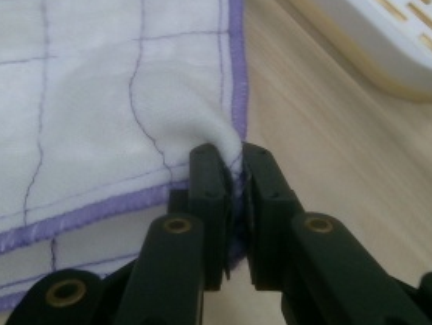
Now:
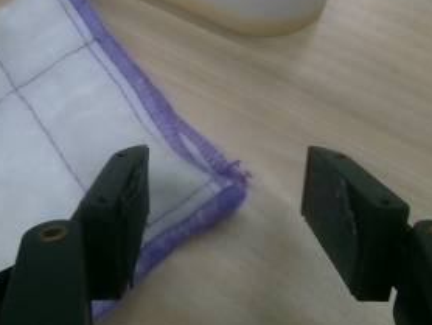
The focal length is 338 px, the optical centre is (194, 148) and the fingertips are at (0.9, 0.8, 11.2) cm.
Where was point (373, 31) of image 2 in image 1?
out of view
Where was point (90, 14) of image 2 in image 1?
[238, 8]
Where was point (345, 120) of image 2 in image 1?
out of view
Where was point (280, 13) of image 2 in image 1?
[426, 85]
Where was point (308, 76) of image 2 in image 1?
[424, 152]
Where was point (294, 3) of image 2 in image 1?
out of view
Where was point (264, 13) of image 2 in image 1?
[409, 78]
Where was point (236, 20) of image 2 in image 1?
[378, 75]
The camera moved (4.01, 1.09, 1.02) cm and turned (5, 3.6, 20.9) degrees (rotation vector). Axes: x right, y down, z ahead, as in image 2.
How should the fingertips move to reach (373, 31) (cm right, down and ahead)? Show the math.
Match in image 1: out of view, so can't triangulate
Depth by eye ≈ 15.6 cm
Right of the camera ≈ 8.4 cm
Down from the camera ≈ -5.5 cm
Offset = (right, down, depth) - fingertips = (8.4, -5.5, 15.6) - (0.9, 0.8, 11.2) = (7.5, -6.3, 4.4) cm
Between the fingers? no
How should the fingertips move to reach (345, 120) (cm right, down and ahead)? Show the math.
Match in image 1: out of view, so can't triangulate
Depth by eye ≈ 14.0 cm
Right of the camera = (x - centre x) * depth / focal length = (345 - 194) * 14.0 / 338 = 6.3 cm
Down from the camera = (y - centre y) * depth / focal length = (120 - 148) * 14.0 / 338 = -1.2 cm
Offset = (right, down, depth) - fingertips = (6.3, -1.2, 14.0) - (0.9, 0.8, 11.2) = (5.4, -2.0, 2.8) cm
Between the fingers? no
